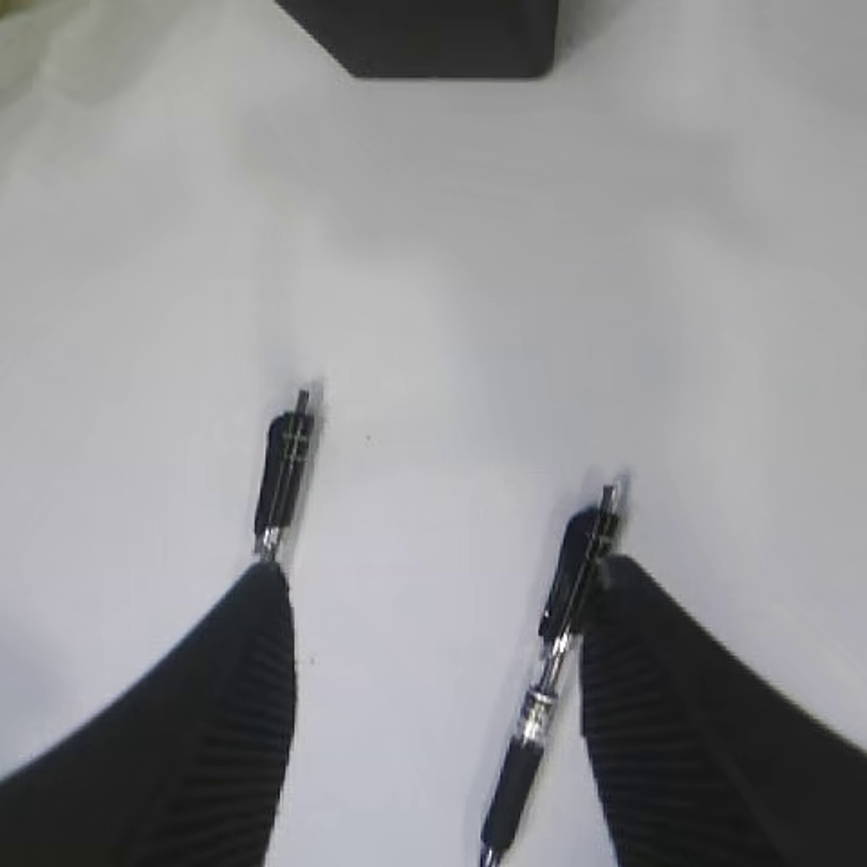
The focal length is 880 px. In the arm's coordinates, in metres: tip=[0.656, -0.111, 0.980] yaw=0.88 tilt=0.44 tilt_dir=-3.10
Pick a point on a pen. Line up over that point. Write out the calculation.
Pen: pixel (591, 531)
Going straight down, the gripper lands at: (587, 420)
Offset right in the picture ≈ 0.003 m
Offset up in the picture ≈ -0.037 m
Picture right, in the arm's axes = (cos(yaw), sin(yaw)) = (cos(0.88), sin(0.88)) = (0.637, 0.771)
Picture up, in the arm's axes = (-sin(yaw), cos(yaw)) = (-0.771, 0.637)
Move = offset right × picture right + offset up × picture up = 0.003 × (0.637, 0.771) + (-0.037) × (-0.771, 0.637) = (0.030, -0.021) m
Goal = tip + move = (0.656, -0.111) + (0.030, -0.021) = (0.686, -0.132) m
Distance to move = √(0.030² + (-0.021)²) = 0.037 m
Lined up already (within 0.02 m)? 0.037 ≥ 0.02, so no
